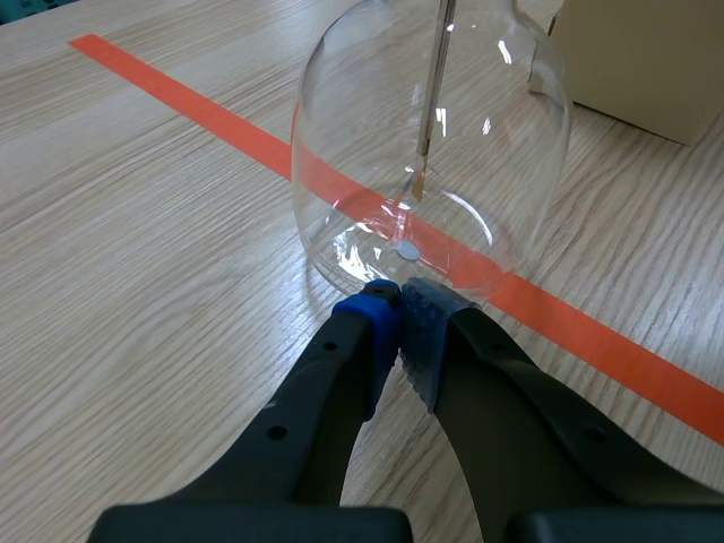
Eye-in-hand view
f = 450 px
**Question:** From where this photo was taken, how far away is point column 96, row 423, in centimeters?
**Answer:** around 14.6 cm

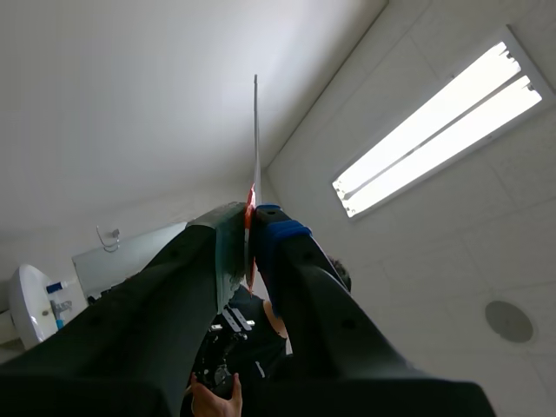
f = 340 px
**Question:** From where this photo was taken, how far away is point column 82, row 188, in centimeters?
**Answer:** around 181.7 cm

